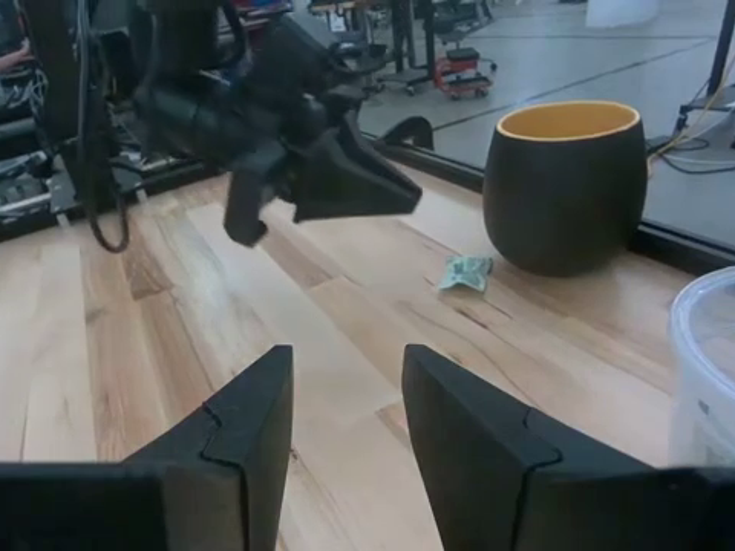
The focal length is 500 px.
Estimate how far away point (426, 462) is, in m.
0.091
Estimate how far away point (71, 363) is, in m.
0.386
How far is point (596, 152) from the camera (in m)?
0.302
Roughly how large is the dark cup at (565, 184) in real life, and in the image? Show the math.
True span ≈ 12.7 cm
Edge pixels: (565, 103), (565, 274)
Apparent span = 274 - 103 = 171 px
